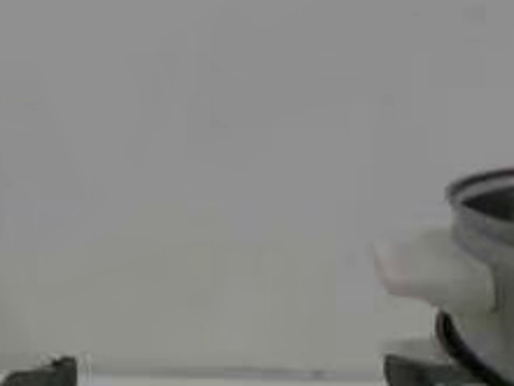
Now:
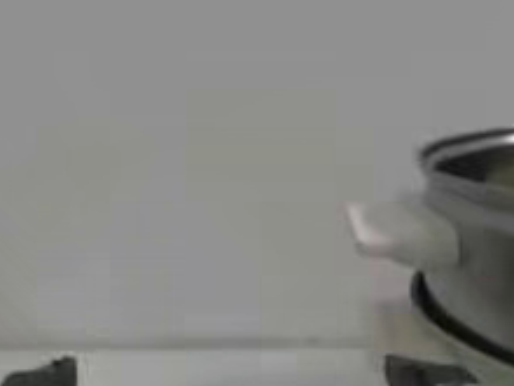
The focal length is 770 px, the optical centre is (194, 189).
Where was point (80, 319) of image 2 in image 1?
[80, 341]
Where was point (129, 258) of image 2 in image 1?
[133, 277]
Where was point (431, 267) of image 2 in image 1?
[460, 310]
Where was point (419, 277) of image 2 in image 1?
[444, 317]
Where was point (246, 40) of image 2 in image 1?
[259, 60]
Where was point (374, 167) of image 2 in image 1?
[386, 192]
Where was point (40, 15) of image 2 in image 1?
[51, 27]
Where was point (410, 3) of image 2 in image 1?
[426, 28]
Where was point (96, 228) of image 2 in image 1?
[101, 245]
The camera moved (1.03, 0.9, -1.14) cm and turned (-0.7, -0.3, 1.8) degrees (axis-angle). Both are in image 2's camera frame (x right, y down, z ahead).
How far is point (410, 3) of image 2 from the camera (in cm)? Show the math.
Same point in image 1: (426, 28)
Lens distortion: small
Without the rotation = (426, 28) rotated by (0.7, 0.3, -1.8) degrees = (426, 11)
Disparity in x = 426 - 410 = 16 px
Pixels from centre = 426 - 194 = 232 px
Depth = (focal length * move right - pixels from centre * move ahead) / disparity = (770 * 1.03 - 232 * (-1.14)) / 16 = (793.1 - (-264.48)) / 16 = 1057.58 / 16 = 66.1 cm
